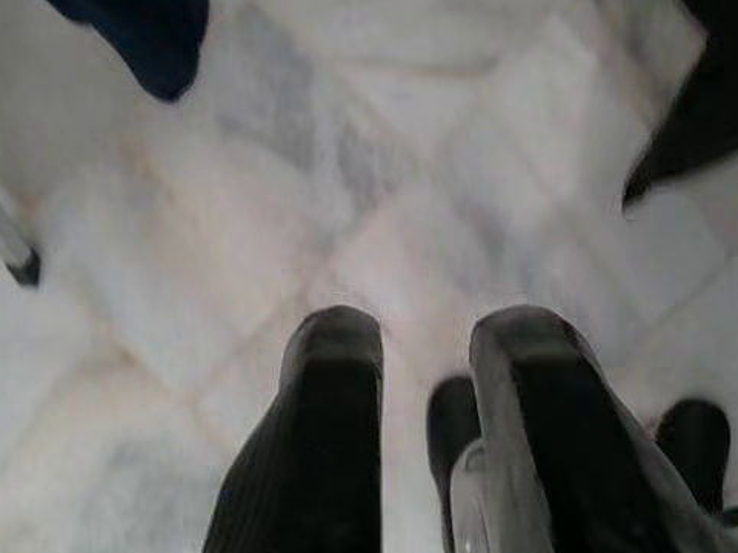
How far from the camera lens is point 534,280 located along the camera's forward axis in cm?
62.0

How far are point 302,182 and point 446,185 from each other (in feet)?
0.49

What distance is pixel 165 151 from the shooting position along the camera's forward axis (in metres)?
0.65

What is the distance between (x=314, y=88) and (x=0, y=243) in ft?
1.12

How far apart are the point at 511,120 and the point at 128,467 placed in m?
0.53

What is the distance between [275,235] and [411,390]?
0.688 feet

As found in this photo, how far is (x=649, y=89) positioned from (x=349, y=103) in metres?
0.31

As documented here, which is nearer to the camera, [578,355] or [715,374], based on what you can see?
[578,355]

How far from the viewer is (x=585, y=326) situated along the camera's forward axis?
61.2cm

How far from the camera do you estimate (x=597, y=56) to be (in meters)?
0.63

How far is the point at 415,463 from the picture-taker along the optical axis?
0.61 meters

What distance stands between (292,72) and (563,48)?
280 mm

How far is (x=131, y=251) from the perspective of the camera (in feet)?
2.13

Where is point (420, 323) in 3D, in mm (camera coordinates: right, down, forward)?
(53, 48, 626)

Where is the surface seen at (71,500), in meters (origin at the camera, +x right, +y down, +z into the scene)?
(-0.304, 0.229, 0.635)

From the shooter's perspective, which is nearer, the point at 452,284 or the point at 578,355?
the point at 578,355

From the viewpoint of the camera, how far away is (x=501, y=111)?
2.084 feet

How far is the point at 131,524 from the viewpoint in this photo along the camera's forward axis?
0.63 metres

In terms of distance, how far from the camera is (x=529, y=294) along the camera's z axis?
2.033ft

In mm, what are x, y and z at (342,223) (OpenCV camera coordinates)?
(-27, -54, 638)
